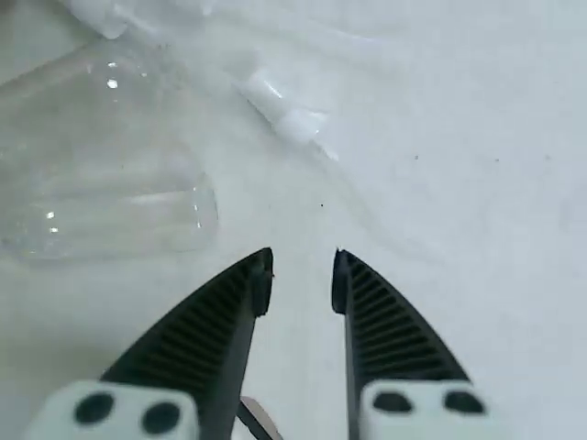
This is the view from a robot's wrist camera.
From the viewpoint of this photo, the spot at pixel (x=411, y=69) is 202 mm away.
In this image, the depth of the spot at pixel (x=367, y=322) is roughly 101 mm.
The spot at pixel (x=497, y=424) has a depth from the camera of 70 mm.
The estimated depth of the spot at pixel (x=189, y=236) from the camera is 222 mm.
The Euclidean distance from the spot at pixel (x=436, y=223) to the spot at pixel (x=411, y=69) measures 80 mm.
